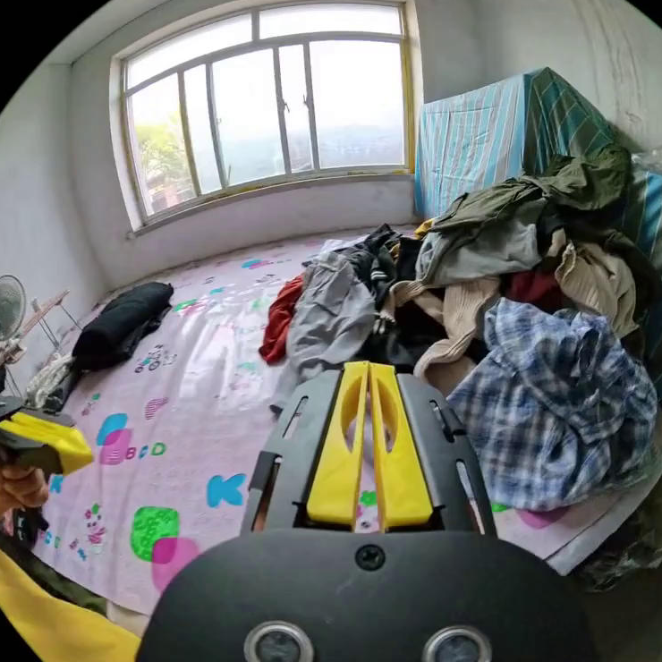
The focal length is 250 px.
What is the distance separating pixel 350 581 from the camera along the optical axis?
0.033m

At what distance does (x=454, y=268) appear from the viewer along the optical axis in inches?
21.27

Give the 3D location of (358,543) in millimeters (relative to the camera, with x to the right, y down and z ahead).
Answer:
(4, 45, 41)

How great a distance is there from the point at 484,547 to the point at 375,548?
0.98 inches

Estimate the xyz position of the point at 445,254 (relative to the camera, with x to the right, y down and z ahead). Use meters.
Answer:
(0.272, -0.193, 0.559)

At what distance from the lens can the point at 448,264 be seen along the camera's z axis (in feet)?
1.817

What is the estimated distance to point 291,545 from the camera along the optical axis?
0.042 m

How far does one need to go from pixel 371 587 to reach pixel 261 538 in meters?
0.026

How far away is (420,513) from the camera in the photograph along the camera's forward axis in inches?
2.01

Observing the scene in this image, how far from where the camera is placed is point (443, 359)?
449 millimetres

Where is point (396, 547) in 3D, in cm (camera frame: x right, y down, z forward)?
(1.3, 4.5, 3.9)

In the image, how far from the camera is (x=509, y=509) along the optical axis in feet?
0.911

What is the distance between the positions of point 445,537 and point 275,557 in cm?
3.8

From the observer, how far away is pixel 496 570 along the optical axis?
0.029 meters

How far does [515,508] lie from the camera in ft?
0.903
